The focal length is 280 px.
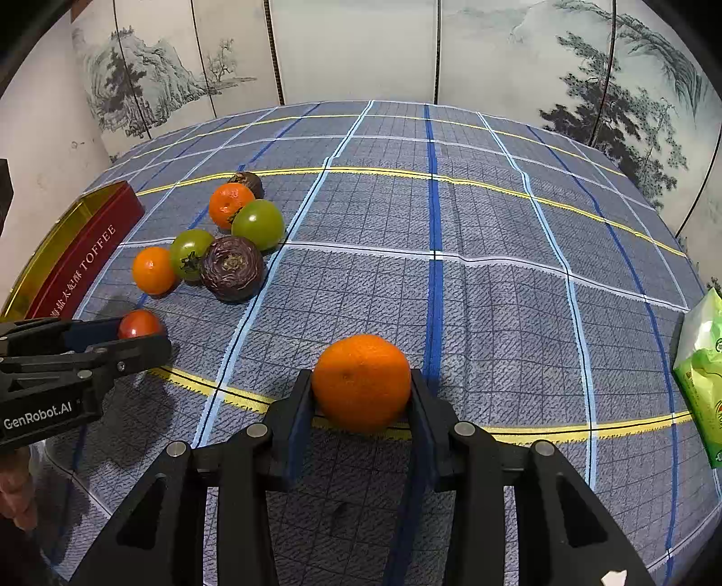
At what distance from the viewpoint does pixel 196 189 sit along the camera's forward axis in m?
0.258

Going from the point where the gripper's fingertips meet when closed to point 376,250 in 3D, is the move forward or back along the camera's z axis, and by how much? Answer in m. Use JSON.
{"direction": "forward", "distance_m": 0.049}

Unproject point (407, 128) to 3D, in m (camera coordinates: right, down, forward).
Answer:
(0.068, -0.247, 0.324)

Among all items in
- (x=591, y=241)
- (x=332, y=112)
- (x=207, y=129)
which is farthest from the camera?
(x=207, y=129)

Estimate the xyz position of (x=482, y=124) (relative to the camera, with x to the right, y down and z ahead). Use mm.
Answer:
(205, -300, 353)

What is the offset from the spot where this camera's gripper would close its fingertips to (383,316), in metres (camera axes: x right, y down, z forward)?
(0.012, -0.031, 0.019)

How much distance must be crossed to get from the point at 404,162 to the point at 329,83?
684mm

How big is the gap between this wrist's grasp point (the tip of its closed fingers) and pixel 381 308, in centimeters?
4.3

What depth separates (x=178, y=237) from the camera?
0.155 m

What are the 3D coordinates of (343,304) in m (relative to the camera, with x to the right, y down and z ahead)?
(-0.009, -0.001, 0.154)

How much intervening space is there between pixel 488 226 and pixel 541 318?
0.280ft

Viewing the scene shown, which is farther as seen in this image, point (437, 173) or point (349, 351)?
point (437, 173)

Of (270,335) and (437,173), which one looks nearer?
(270,335)

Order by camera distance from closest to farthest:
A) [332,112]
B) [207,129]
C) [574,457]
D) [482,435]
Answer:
[482,435], [574,457], [332,112], [207,129]

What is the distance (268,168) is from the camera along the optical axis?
0.265m

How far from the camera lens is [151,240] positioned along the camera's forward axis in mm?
211

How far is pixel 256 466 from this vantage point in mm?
62

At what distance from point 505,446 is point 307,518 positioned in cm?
8.5

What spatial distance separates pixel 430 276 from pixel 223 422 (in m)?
0.141

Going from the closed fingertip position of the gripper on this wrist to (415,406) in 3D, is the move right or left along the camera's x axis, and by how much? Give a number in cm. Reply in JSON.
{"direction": "right", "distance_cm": 1.9}

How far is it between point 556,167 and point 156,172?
60.8cm

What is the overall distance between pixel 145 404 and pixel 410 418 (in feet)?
0.486

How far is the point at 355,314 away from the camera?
0.150 meters

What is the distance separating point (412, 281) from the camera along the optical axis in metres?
0.161

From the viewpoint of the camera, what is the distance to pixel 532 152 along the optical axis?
0.964ft

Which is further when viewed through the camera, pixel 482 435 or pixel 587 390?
pixel 587 390

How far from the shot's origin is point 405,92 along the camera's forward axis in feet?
2.104
